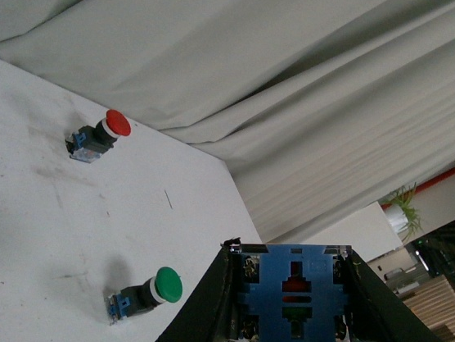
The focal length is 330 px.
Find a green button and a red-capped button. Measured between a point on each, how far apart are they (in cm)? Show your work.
Green button: pixel (168, 283), depth ≈ 34.0 cm
Red-capped button: pixel (119, 125), depth ≈ 40.1 cm
Offset in the image plane ≈ 19.1 cm
Depth offset = 40.1 - 34.0 = 6.1 cm
Straight-line distance = √(offset in the image plane² + depth offset²) = √(19.1² + 6.1²) = 20.1 cm
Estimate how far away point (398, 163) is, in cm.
130.6
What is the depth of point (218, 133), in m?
0.748
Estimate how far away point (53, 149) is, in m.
0.390
